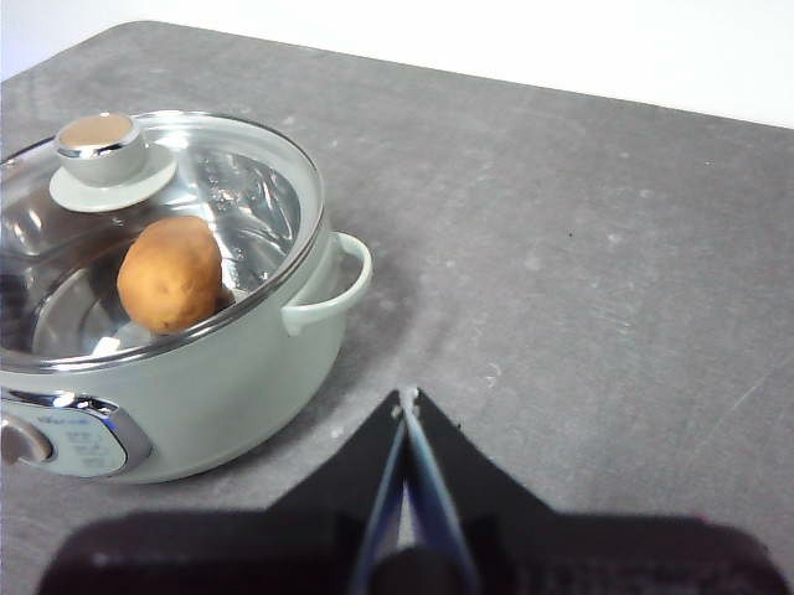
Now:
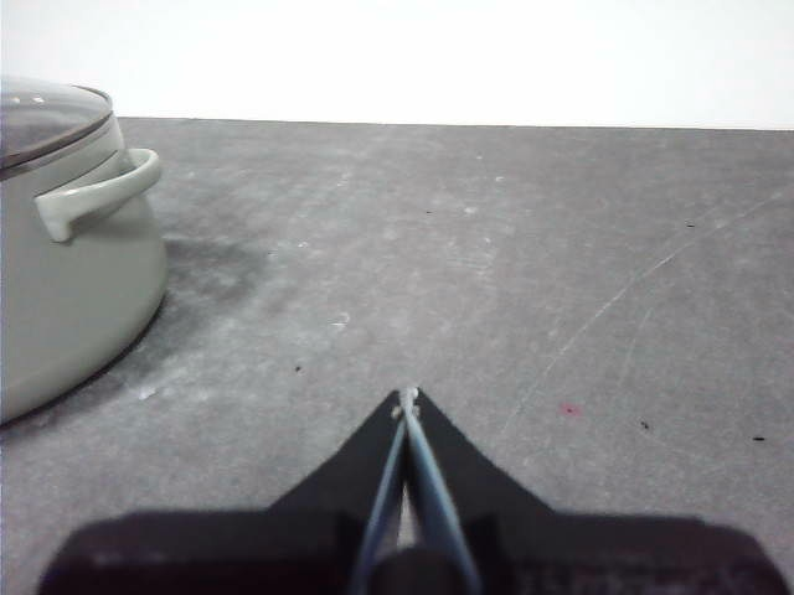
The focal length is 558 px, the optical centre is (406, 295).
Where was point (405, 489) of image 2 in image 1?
on the gripper
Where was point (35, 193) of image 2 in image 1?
[282, 302]
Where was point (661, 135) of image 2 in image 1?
out of view
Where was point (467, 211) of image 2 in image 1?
[610, 239]
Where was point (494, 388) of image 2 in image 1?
[634, 482]
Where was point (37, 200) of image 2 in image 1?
[284, 309]
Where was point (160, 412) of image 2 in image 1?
hidden
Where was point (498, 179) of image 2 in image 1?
[643, 193]
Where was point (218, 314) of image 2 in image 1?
[384, 348]
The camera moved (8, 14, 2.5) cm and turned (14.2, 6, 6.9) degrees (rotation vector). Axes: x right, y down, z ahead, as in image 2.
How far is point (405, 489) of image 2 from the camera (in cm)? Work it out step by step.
Match in image 1: it moves with the camera, so can't triangulate
Depth ≈ 12.2 cm
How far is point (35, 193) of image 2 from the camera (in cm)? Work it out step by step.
Match in image 1: (282, 302)
Lens distortion: small
With the camera's turn undone = (282, 302) rotated by (-14.2, -6, -6.9) degrees = (223, 466)
Parallax in y = 466 - 193 = 273 px
Pixels from centre = 466 - 295 = 171 px
Depth = (focal length · move down - pixels from centre · move ahead) / parallax = (558 · 14 - 171 · 2.5) / 273 = (7812 - 427.5) / 273 = 7384.5 / 273 = 27.0 cm
